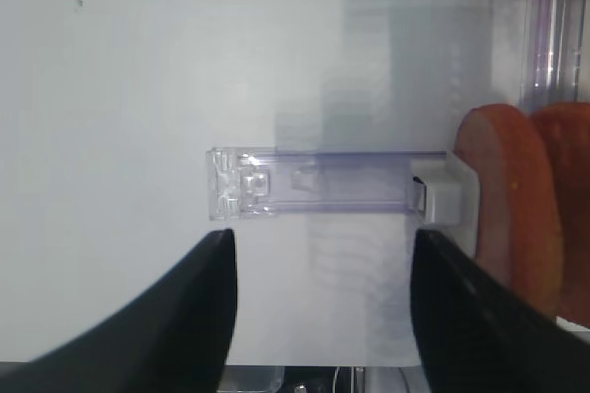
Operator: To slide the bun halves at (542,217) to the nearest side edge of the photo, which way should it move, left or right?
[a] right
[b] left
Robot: a
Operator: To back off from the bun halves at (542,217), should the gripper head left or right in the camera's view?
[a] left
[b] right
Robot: a
